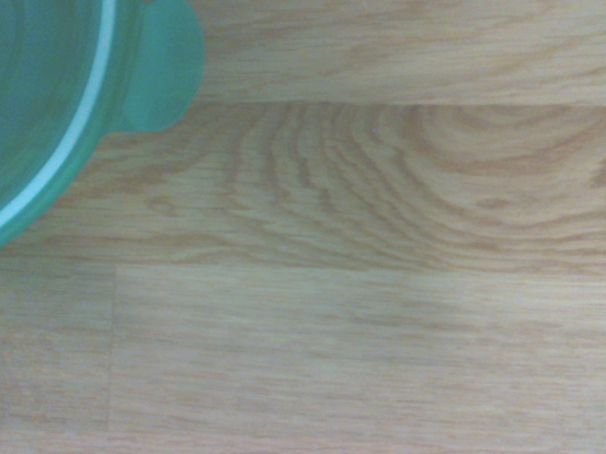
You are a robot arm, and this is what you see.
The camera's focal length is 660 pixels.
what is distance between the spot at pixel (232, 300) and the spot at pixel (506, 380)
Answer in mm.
77
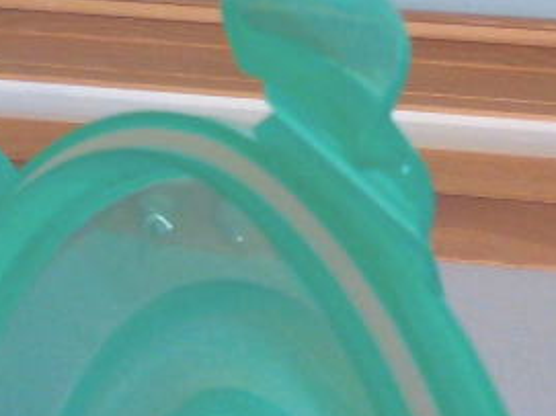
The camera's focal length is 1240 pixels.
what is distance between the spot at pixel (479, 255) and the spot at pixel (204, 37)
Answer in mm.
392
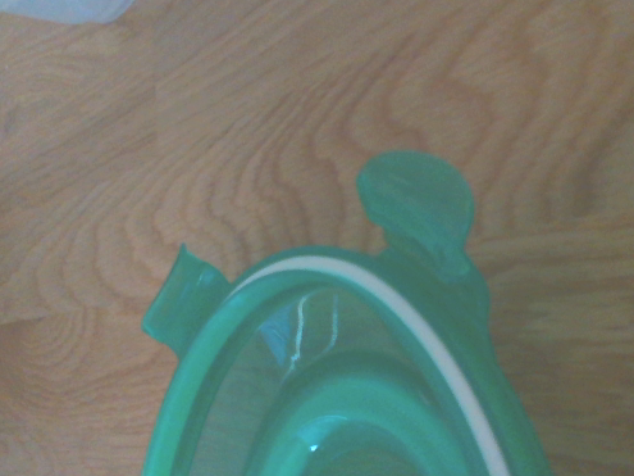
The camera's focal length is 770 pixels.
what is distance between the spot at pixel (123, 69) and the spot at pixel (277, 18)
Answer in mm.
118
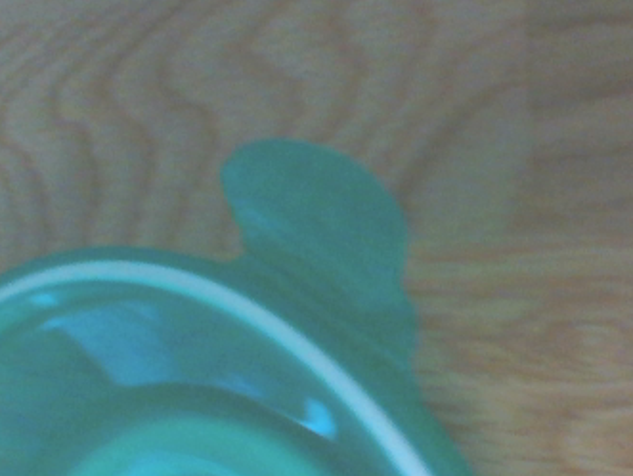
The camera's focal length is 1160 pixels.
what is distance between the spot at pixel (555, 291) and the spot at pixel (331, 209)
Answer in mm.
47
